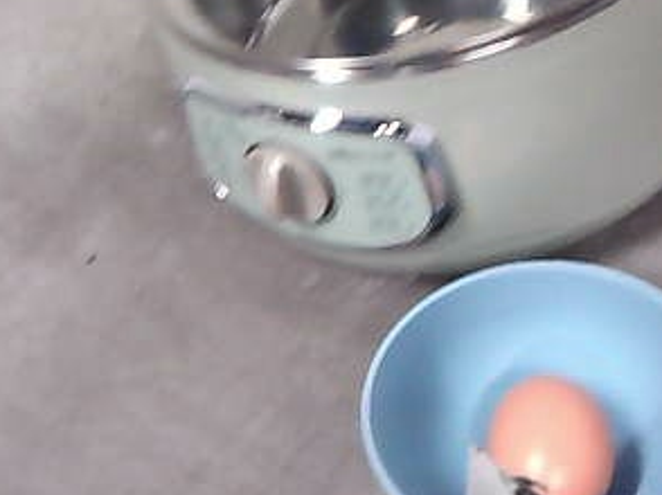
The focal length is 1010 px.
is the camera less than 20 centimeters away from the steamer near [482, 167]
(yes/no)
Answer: no
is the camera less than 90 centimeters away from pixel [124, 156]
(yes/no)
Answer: yes
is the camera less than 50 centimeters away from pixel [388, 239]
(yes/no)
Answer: yes
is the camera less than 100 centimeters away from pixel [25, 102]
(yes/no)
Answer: yes
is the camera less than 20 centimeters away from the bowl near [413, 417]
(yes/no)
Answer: no
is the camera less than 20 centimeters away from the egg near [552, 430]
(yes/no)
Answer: no
